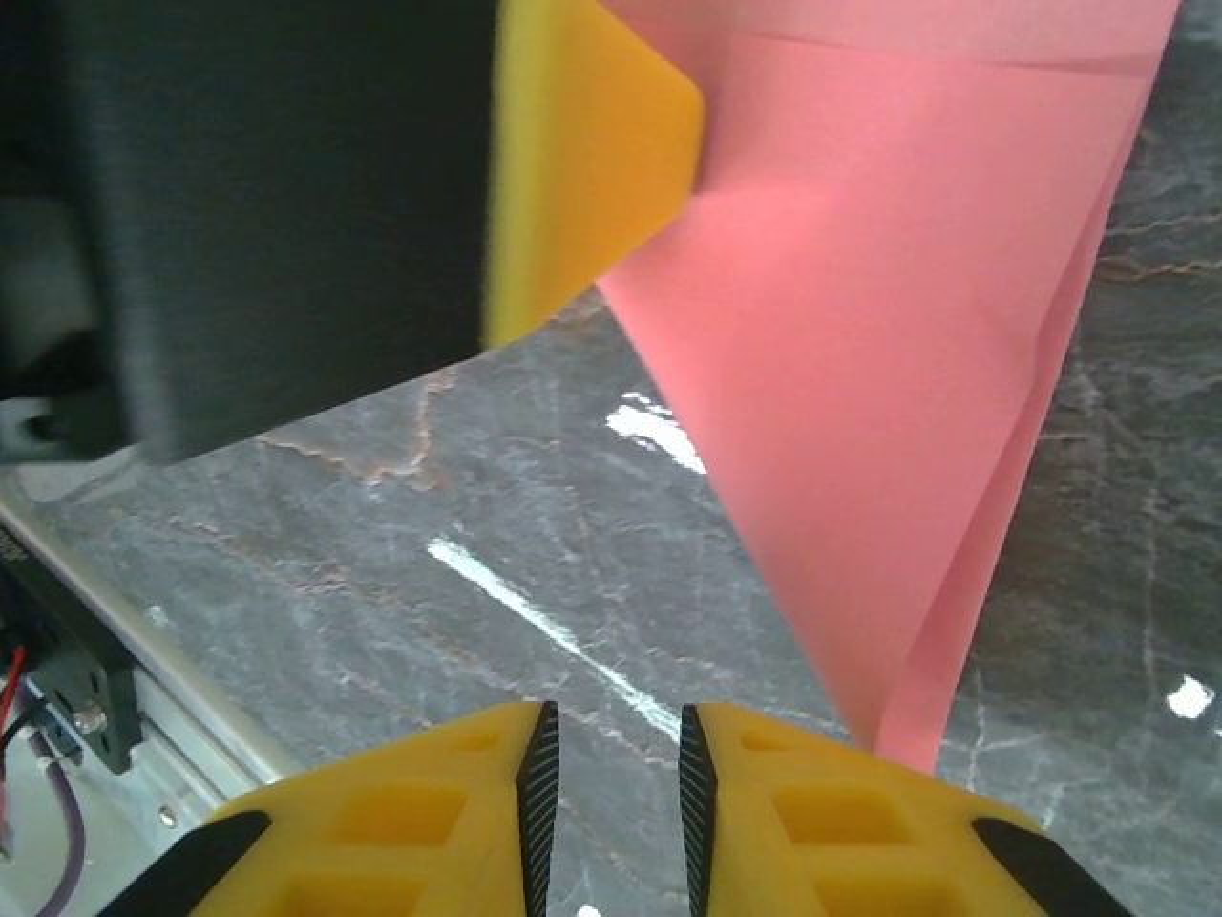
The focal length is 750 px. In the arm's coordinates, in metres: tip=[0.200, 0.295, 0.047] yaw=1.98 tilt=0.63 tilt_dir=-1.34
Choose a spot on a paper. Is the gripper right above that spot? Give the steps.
Paper: at (850, 316)
Going straight down, the gripper lands at: (737, 620)
Gap right in the picture ≈ 0.014 m
Gap up in the picture ≈ 0.050 m
Picture right, in the arm's axes = (cos(yaw), sin(yaw)) = (cos(1.98), sin(1.98)) = (-0.398, 0.917)
Picture up, in the arm's axes = (-sin(yaw), cos(yaw)) = (-0.917, -0.398)
Move = gap right × picture right + gap up × picture up = 0.014 × (-0.398, 0.917) + 0.050 × (-0.917, -0.398) = (-0.051, -0.007) m
Goal = tip + move = (0.200, 0.295) + (-0.051, -0.007) = (0.149, 0.288) m
Length of the move = √((-0.051)² + (-0.007)²) = 0.051 m
Lined up (within 0.02 m)? 0.051 ≥ 0.02, so no
